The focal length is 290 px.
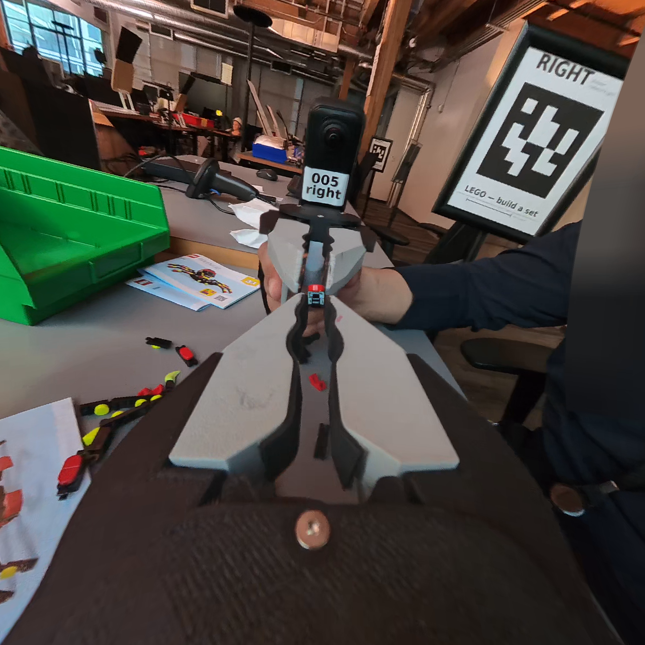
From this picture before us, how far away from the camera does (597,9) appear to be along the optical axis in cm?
349.3

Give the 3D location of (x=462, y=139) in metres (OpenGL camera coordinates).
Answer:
(2.066, 2.726, -4.438)

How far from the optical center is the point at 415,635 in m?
0.039

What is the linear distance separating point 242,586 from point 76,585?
2.7 centimetres

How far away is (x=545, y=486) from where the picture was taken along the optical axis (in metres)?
0.347

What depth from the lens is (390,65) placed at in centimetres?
299.5

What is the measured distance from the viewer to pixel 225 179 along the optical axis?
0.668 m

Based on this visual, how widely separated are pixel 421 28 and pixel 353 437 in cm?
688.0

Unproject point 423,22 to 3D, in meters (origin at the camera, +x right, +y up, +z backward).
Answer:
(1.572, 4.713, -4.678)

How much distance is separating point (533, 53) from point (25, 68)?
3923 millimetres

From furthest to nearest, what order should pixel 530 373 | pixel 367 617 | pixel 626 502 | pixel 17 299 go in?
1. pixel 530 373
2. pixel 626 502
3. pixel 17 299
4. pixel 367 617

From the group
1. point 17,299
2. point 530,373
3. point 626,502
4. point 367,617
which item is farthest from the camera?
point 530,373

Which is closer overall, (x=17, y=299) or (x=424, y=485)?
(x=424, y=485)

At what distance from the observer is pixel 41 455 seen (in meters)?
0.166

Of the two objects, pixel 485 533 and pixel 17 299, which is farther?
pixel 17 299

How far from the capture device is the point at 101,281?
31.2 cm

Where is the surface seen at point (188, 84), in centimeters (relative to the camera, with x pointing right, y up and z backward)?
(-175.6, 309.3, -379.0)

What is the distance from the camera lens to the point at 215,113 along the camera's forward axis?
194.93 inches

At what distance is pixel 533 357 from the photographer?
1.756 feet

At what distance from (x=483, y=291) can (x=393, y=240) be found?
790 mm

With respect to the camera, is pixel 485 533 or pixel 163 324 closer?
pixel 485 533

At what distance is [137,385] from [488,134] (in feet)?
2.312

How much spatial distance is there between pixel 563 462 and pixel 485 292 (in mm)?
218
